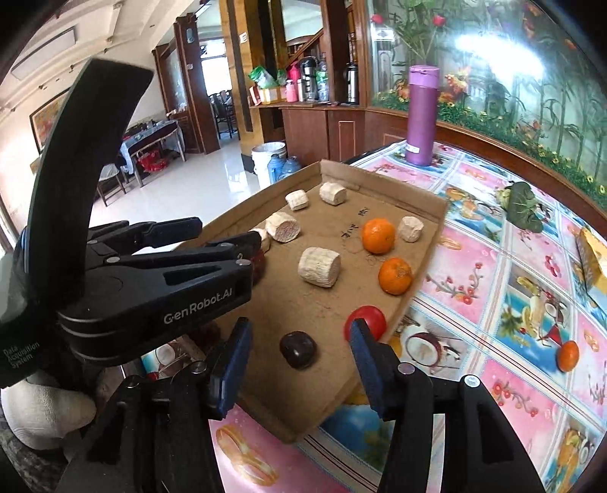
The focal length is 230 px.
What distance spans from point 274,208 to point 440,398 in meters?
0.285

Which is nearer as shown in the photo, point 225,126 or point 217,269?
point 217,269

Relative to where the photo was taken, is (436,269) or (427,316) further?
(436,269)

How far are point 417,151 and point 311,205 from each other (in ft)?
0.939

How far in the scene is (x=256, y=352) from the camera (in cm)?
17.0

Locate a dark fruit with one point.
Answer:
[298, 349]

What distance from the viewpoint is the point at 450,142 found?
36.67 inches

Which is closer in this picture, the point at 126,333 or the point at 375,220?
the point at 126,333

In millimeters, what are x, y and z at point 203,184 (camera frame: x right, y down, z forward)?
(-1065, -855, 2315)

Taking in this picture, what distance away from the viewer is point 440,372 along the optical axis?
14.1 centimetres

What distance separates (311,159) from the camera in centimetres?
156.1

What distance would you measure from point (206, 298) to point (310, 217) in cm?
22.4

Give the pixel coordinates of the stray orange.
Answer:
[568,356]

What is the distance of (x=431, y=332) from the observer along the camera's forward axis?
0.168 m

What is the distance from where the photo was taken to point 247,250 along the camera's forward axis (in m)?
0.139

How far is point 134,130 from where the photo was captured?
278.4cm

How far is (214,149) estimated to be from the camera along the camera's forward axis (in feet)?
10.762

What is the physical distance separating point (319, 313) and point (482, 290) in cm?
17.5

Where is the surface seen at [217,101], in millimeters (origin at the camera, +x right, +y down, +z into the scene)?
(-1497, -2927, 3314)
